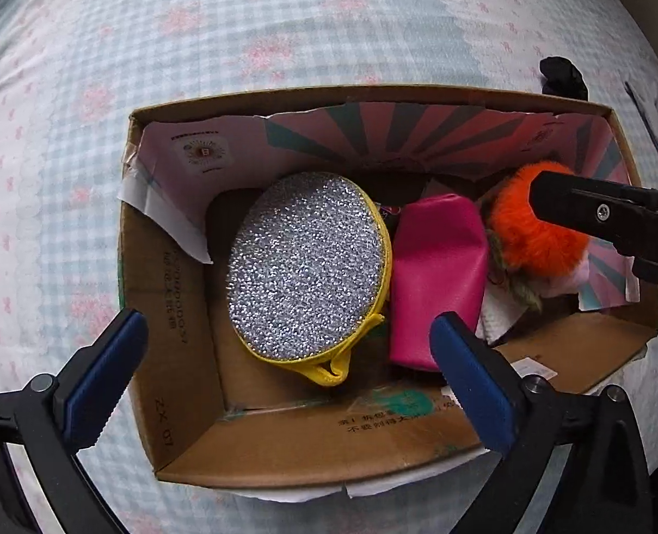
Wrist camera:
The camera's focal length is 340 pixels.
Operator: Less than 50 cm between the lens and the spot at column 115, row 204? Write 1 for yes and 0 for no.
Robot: 1
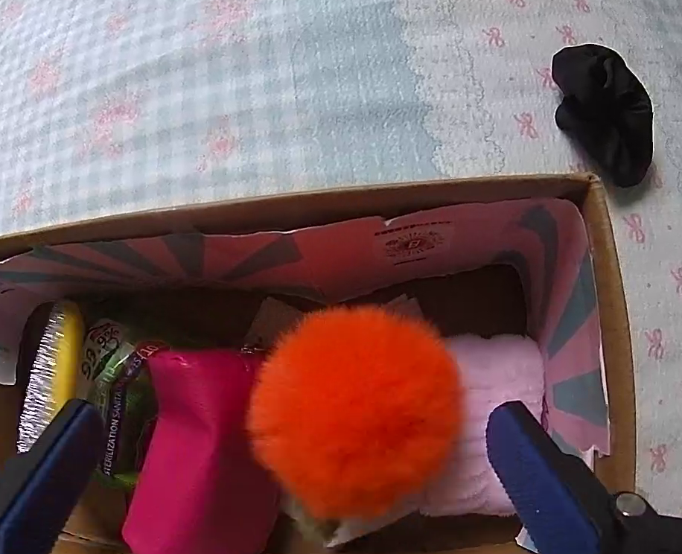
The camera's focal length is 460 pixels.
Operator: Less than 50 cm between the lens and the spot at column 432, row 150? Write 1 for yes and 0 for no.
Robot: 1
